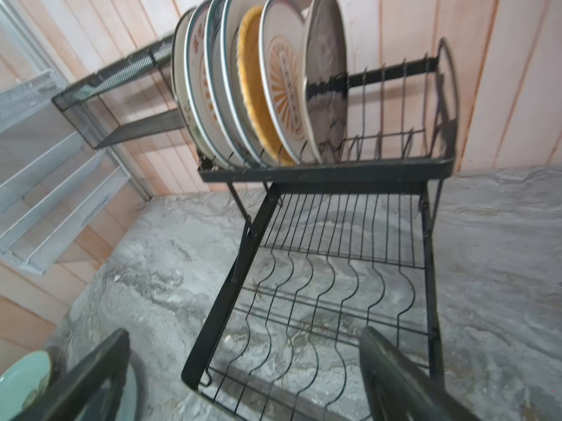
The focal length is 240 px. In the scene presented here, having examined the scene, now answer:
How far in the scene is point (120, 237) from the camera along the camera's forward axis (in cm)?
75.2

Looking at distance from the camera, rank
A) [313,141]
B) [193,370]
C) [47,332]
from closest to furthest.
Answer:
[313,141], [193,370], [47,332]

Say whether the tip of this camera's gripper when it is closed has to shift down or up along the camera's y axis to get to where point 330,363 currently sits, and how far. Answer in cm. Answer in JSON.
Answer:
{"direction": "down", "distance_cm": 15.0}

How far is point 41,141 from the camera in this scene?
0.526 metres

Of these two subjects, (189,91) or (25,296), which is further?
(25,296)

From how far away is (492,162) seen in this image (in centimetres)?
52.2

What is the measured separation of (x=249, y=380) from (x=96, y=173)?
620 millimetres

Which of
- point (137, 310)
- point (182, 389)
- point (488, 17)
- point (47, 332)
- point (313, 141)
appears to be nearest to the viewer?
point (313, 141)

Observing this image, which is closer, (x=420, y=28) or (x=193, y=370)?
(x=193, y=370)

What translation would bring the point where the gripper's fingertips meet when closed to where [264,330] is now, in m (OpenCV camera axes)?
(-0.014, 0.137, 0.300)

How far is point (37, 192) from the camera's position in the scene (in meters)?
0.487

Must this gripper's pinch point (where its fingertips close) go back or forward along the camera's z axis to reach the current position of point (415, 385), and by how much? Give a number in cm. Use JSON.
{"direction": "back", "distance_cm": 2.0}

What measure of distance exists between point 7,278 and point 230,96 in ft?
2.364

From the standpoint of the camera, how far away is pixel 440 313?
363mm

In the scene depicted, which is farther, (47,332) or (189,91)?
(47,332)

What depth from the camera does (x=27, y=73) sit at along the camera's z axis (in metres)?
0.500

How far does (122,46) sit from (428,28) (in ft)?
1.985

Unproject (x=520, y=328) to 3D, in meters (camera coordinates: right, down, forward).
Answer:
(0.280, 0.132, 0.336)

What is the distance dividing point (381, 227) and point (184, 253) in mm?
439

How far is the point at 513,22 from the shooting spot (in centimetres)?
39.0

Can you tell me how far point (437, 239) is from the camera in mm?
435

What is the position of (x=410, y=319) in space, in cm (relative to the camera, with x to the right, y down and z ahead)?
(17.1, 13.9, 35.8)

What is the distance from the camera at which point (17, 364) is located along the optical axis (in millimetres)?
433

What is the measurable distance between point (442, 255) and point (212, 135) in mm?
389

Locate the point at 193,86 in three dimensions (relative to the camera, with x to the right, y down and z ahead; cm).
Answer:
(-9.1, -11.9, 22.7)

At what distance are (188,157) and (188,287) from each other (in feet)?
1.227

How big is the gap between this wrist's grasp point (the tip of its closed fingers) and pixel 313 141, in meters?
0.169
